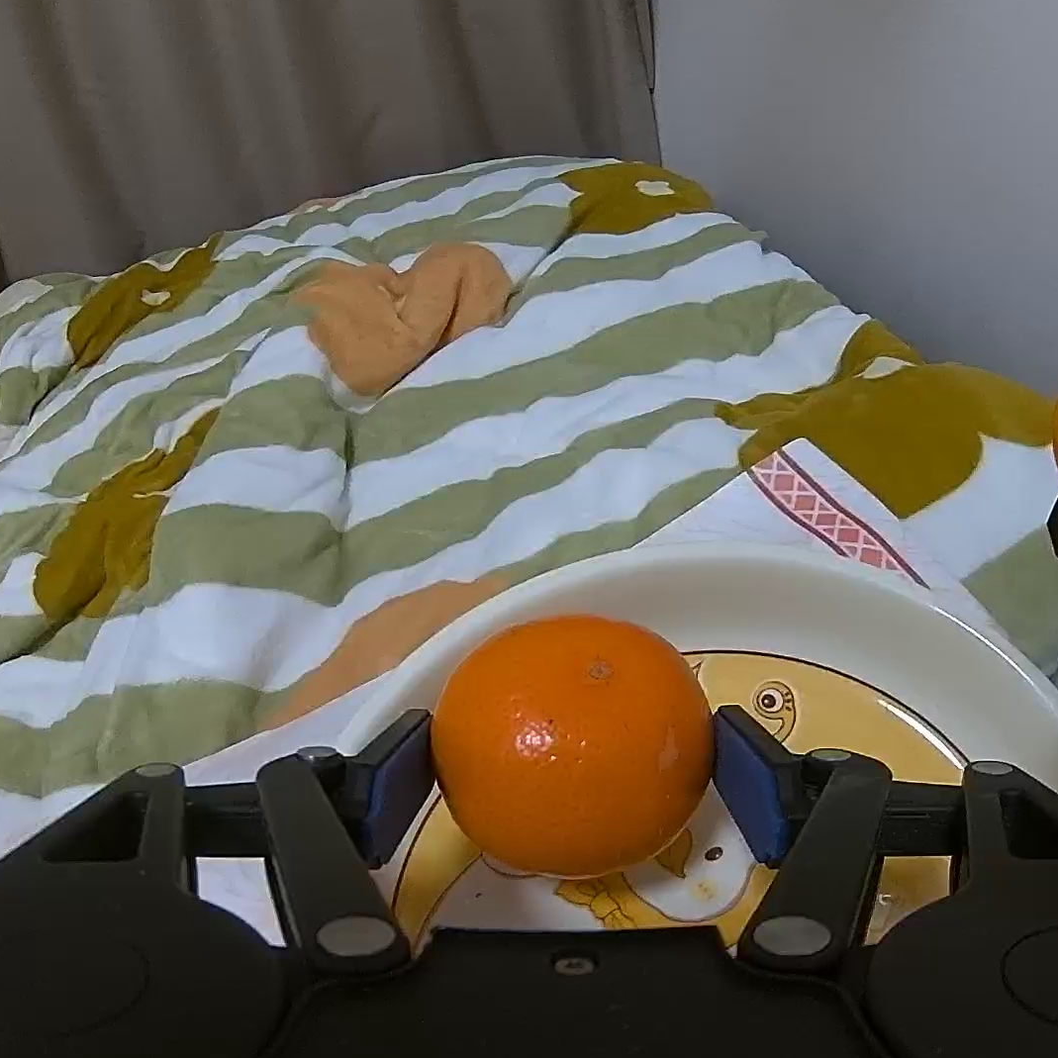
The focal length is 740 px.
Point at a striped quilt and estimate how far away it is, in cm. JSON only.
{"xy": [186, 494], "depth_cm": 48.9}
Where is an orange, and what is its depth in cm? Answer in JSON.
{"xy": [571, 734], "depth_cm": 12.9}
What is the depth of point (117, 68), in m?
0.757
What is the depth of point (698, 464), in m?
0.451
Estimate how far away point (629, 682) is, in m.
0.136
